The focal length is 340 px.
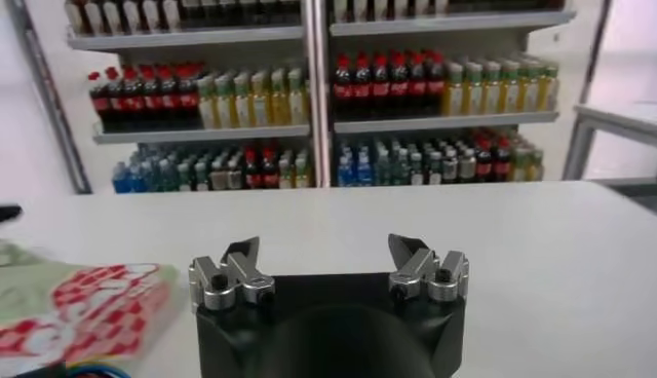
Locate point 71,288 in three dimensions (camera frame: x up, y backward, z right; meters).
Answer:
(-0.106, -0.377, -0.292)

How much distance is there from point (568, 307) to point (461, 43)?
1.515m

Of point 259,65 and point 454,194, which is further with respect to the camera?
point 259,65

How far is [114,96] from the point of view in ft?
4.413

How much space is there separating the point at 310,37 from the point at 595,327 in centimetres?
111.2

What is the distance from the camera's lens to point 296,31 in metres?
1.256

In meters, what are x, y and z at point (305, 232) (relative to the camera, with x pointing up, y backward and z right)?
(-0.054, -0.465, -0.037)

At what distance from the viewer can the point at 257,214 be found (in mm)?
521

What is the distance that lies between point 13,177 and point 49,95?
0.658m

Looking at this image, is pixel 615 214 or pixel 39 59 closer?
pixel 615 214

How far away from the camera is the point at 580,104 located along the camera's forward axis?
1219 millimetres

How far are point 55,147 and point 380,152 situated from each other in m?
2.046

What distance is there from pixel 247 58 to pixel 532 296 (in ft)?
5.092

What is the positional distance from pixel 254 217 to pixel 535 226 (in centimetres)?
39.4

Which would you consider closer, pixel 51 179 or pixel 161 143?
pixel 161 143

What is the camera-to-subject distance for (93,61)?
1897 mm

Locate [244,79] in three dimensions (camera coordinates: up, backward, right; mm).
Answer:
(448, -1342, -346)

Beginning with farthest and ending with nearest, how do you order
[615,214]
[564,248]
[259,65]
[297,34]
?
[259,65] > [297,34] > [615,214] > [564,248]

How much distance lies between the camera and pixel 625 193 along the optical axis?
208.9 centimetres

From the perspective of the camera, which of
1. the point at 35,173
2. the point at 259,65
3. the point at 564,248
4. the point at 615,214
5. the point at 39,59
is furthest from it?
the point at 35,173

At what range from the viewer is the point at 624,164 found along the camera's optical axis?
6.790ft

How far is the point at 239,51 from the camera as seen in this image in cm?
156.3

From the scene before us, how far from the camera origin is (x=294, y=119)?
136.7 cm
